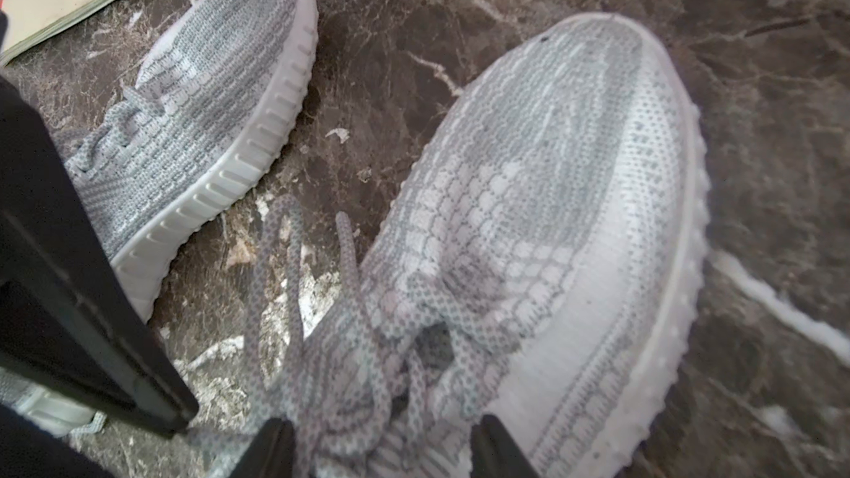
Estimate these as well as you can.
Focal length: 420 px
State the distance between the gripper fingertips and the shoe at (514, 305). Use centimeters.
about 4.8 cm
side-to-side offset of the ribbed sole at (655, 372) from fingertips
Use centimeters.
right 7.0 cm
Seen from my wrist camera, is the ribbed sole at (655, 372) above or below my line, and how far (centimeters)?
up 0.6 cm
